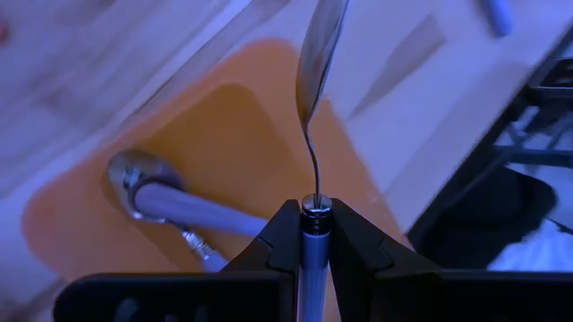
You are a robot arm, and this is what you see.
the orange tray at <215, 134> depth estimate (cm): 18.2
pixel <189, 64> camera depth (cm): 16.9
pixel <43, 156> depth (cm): 15.0
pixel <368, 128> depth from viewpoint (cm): 22.6
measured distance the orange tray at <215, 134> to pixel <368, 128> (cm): 11.7
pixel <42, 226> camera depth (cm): 15.5
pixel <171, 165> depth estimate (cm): 17.5
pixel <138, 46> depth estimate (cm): 15.8
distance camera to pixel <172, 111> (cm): 17.0
